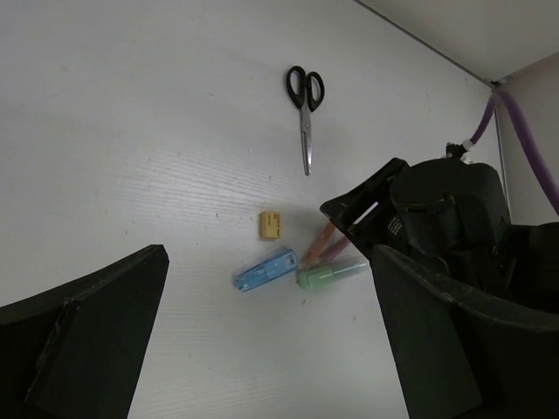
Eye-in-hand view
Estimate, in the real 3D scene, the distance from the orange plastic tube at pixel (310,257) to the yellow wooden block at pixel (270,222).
7.6 cm
